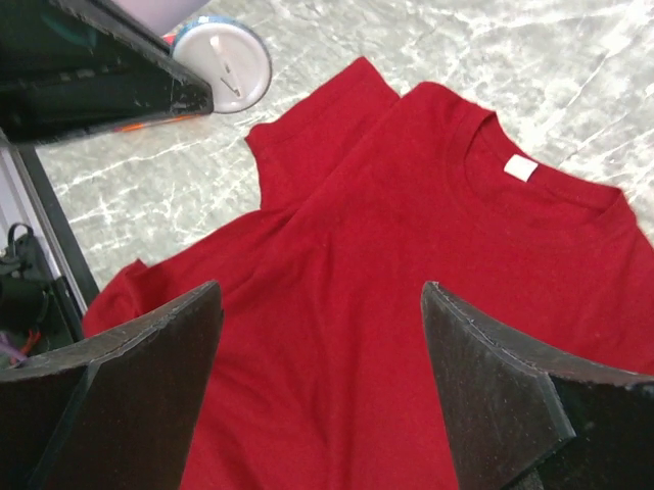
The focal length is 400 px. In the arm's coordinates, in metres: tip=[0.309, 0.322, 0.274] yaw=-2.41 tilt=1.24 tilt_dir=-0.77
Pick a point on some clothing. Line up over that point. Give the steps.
Clothing: at (389, 194)
Spot straight below the gripper: (385, 353)
Error right in the picture ≈ 0.012 m
Error up in the picture ≈ 0.161 m
Picture right, in the arm's axes = (cos(yaw), sin(yaw)) = (cos(-2.41), sin(-2.41)) = (-0.744, -0.668)
Picture up, in the arm's axes = (-sin(yaw), cos(yaw)) = (0.668, -0.744)
Move = error right * picture right + error up * picture up = 0.012 * (-0.744, -0.668) + 0.161 * (0.668, -0.744) = (0.099, -0.128) m
Goal = tip + move = (0.309, 0.322) + (0.099, -0.128) = (0.408, 0.194) m
Length of the move = sqrt(0.099^2 + (-0.128)^2) = 0.162 m
Lined up before the move (within 0.02 m)? 0.162 >= 0.02, so no
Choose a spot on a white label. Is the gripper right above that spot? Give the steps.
White label: at (518, 167)
Spot straight below the gripper: (385, 353)
Error right in the picture ≈ 0.143 m
Error up in the picture ≈ 0.180 m
Picture right, in the arm's axes = (cos(yaw), sin(yaw)) = (cos(-2.41), sin(-2.41)) = (-0.744, -0.668)
Picture up, in the arm's axes = (-sin(yaw), cos(yaw)) = (0.668, -0.744)
Move = error right * picture right + error up * picture up = 0.143 * (-0.744, -0.668) + 0.180 * (0.668, -0.744) = (0.014, -0.229) m
Goal = tip + move = (0.309, 0.322) + (0.014, -0.229) = (0.323, 0.093) m
Length of the move = sqrt(0.014^2 + (-0.229)^2) = 0.229 m
Lined up (within 0.02 m)? 0.229 >= 0.02, so no
